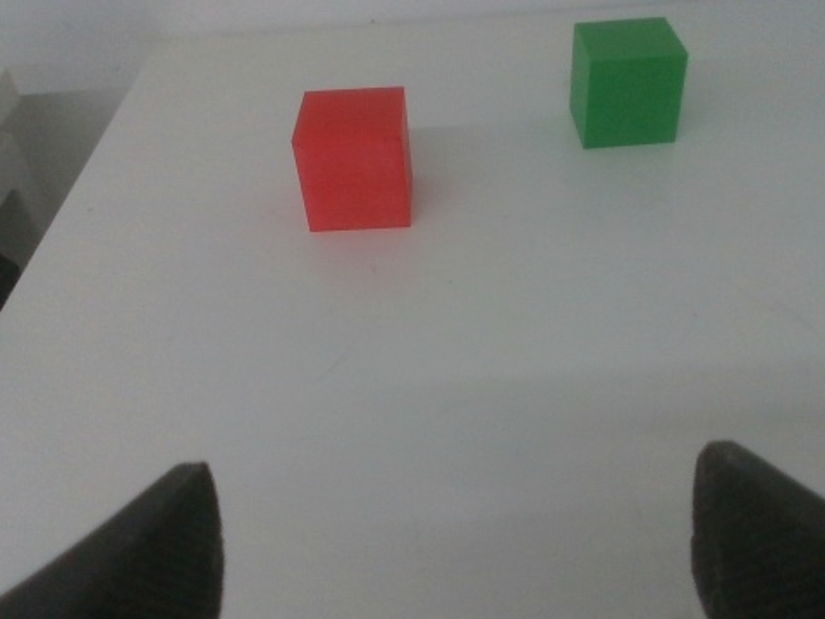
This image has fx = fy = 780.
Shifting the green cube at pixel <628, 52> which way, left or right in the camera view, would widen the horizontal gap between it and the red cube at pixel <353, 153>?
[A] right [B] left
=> A
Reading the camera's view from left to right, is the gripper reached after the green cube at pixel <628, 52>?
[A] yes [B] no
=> B
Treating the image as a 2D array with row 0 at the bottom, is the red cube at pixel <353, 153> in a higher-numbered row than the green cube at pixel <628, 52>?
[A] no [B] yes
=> A
